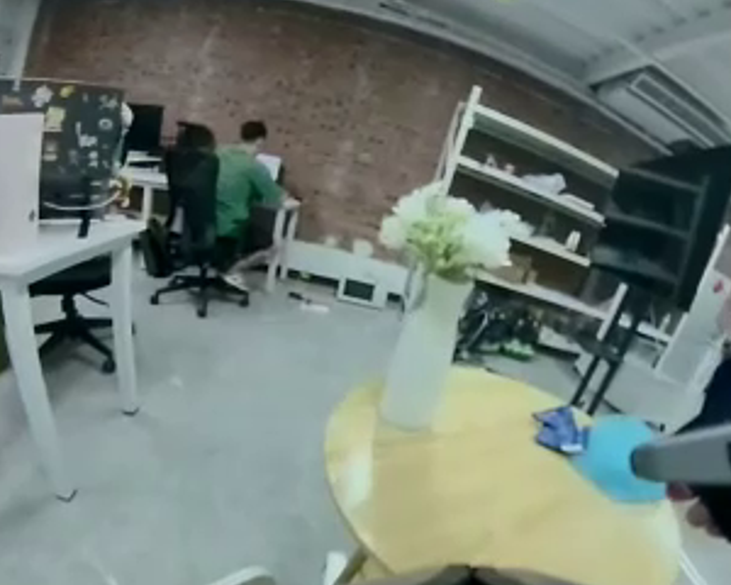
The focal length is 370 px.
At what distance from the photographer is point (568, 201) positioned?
115.62 inches

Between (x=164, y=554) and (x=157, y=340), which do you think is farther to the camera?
(x=157, y=340)

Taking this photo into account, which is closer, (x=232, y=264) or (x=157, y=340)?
(x=157, y=340)

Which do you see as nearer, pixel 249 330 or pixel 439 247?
pixel 439 247

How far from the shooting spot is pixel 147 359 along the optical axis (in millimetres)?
1867

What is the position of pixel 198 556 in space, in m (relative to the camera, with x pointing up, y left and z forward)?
(-0.728, 0.538, 0.900)

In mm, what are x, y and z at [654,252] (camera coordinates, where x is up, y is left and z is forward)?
(272, -1368, 1469)

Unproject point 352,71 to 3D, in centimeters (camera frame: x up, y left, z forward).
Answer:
(203.5, 19.4, 337.5)

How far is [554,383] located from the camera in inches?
104.15

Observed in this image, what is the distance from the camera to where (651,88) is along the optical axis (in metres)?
2.484

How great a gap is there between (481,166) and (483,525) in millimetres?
2967

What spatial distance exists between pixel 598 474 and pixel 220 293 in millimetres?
2925

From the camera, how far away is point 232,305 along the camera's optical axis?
2785mm

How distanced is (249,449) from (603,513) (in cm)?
132.3

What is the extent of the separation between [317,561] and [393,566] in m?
0.864

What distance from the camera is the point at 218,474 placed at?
1236 mm

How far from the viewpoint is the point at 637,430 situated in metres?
0.513

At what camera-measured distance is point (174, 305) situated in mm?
2555

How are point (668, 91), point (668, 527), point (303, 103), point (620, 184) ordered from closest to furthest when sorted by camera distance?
1. point (668, 527)
2. point (620, 184)
3. point (668, 91)
4. point (303, 103)

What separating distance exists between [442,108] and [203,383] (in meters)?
3.108

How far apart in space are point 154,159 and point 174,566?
3333mm

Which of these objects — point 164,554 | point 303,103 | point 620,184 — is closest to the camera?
point 164,554

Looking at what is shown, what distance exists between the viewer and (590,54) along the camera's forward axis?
2951mm
